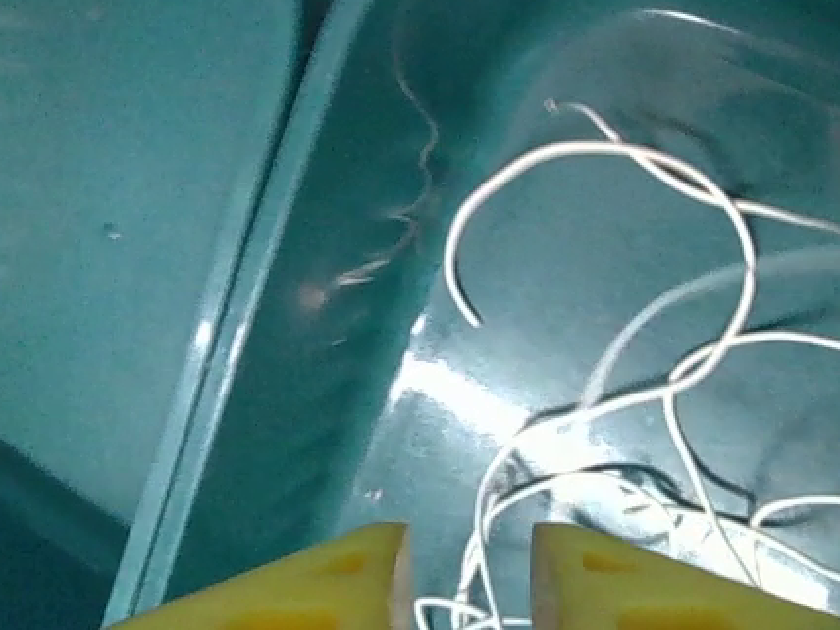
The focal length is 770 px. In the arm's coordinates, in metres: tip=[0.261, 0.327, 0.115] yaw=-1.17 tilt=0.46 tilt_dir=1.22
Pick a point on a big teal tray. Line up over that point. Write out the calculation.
Big teal tray: at (778, 8)
Going straight down, the gripper lands at: (609, 361)
Gap right in the image ≈ 0.035 m
Gap up in the image ≈ 0.077 m
Image right, in the arm's axes = (cos(yaw), sin(yaw)) = (cos(-1.17), sin(-1.17)) = (0.390, -0.921)
Image up, in the arm's axes = (-sin(yaw), cos(yaw)) = (0.921, 0.390)
Move = gap right × image right + gap up × image up = 0.035 × (0.390, -0.921) + 0.077 × (0.921, 0.390) = (0.085, -0.002) m
New position = tip + move = (0.261, 0.327) + (0.085, -0.002) = (0.346, 0.325) m
Distance to move = √(0.085² + (-0.002)²) = 0.085 m
Lined up to begin with (within 0.02 m)? 0.085 ≥ 0.02, so no
